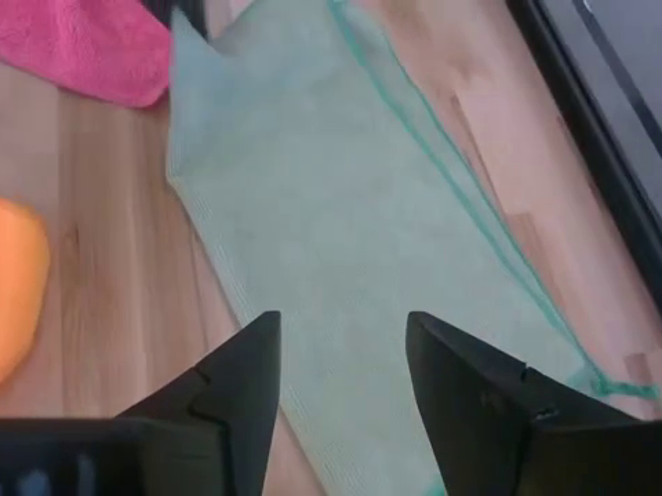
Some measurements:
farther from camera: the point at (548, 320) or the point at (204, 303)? the point at (548, 320)
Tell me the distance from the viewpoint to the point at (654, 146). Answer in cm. approximately 170.8 cm
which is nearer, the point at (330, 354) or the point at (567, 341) the point at (330, 354)
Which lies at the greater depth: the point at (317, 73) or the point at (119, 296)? the point at (317, 73)
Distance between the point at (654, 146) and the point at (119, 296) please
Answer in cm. approximately 199.5 cm
